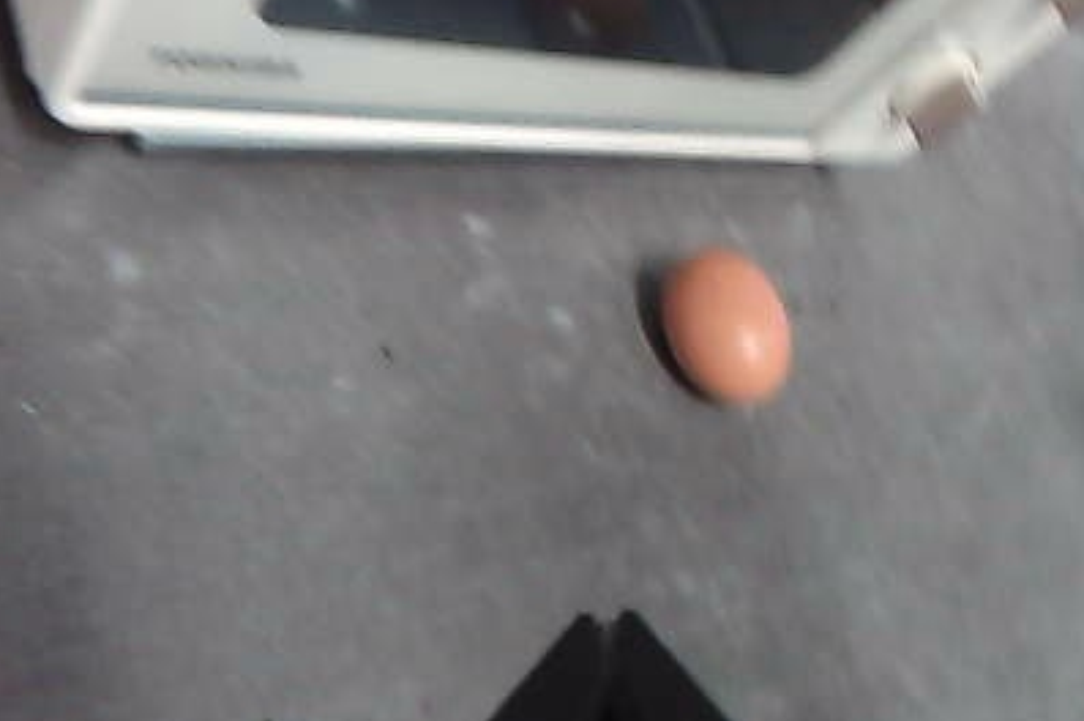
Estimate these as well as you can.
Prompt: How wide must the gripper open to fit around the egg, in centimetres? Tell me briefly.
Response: 4.4 cm

